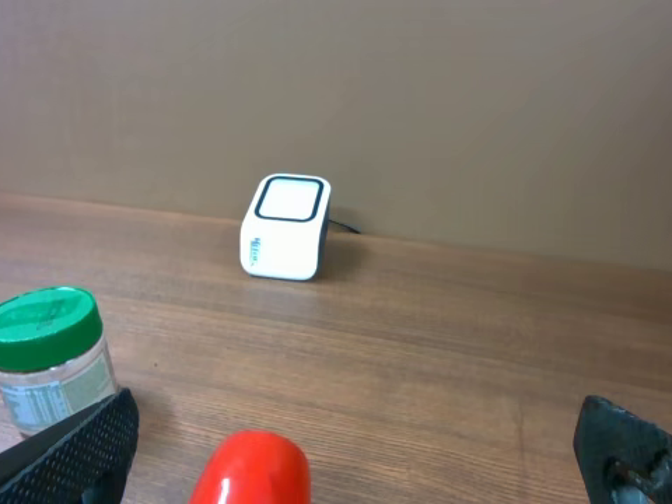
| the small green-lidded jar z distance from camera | 27.2 centimeters |
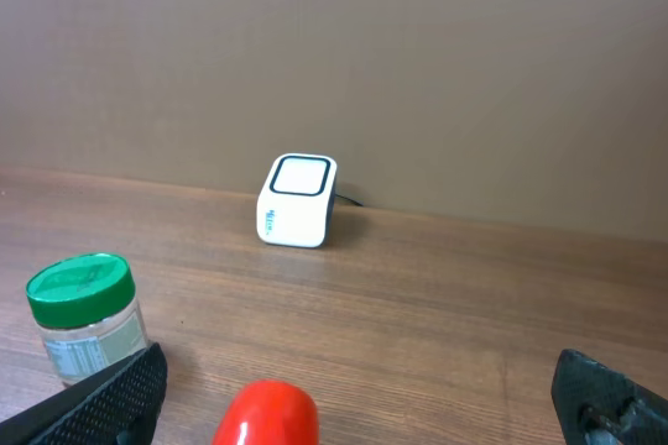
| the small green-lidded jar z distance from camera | 27.3 centimeters |
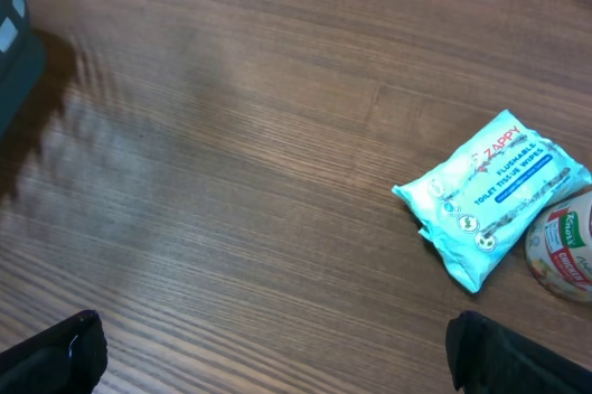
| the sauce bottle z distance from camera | 20.5 centimeters |
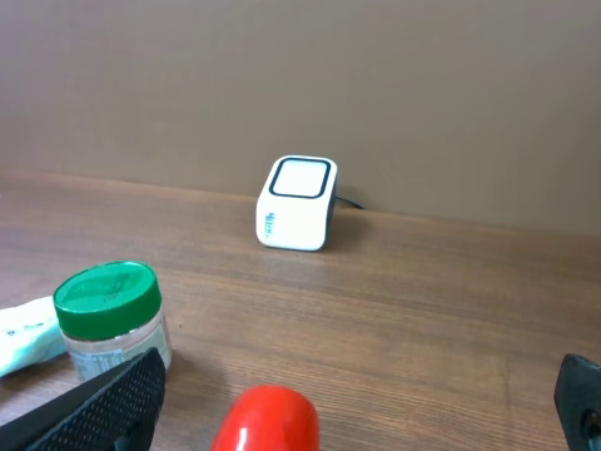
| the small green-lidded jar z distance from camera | 27.5 centimeters |
